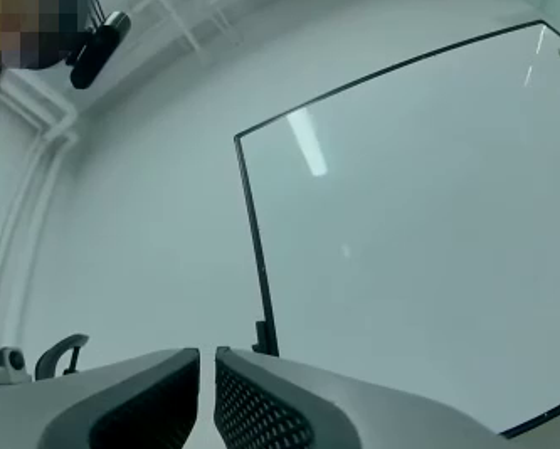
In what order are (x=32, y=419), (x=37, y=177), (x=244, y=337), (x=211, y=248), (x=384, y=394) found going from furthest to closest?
(x=37, y=177)
(x=211, y=248)
(x=244, y=337)
(x=384, y=394)
(x=32, y=419)

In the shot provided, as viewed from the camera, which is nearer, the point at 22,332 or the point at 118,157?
the point at 22,332

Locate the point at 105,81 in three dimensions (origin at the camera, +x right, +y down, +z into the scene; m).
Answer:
(-1.472, -1.299, 1.704)

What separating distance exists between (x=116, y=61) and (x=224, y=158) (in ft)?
5.035

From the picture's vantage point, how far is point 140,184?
134.6cm

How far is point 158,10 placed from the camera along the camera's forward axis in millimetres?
1515

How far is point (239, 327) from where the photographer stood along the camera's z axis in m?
0.865

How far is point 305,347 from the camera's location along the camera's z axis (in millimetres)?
485

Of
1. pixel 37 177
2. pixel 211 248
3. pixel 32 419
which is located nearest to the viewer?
pixel 32 419

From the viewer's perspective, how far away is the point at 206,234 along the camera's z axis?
1.064 meters

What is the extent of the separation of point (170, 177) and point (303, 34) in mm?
1272

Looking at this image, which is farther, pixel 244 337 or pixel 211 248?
pixel 211 248

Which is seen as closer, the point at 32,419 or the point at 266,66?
the point at 32,419

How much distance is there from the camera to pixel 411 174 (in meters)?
0.556

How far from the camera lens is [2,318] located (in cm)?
82.7

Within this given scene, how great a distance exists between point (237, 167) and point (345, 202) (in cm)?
71.2

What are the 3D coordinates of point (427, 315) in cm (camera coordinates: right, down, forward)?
(27.6, 16.2, 44.7)

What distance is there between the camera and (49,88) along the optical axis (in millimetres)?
1263

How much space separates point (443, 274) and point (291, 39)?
1659mm

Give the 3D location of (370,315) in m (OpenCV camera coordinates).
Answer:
(0.176, 0.169, 0.477)

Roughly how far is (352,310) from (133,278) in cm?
102.8

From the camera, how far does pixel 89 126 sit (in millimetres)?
1972

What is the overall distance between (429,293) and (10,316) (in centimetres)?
183.3
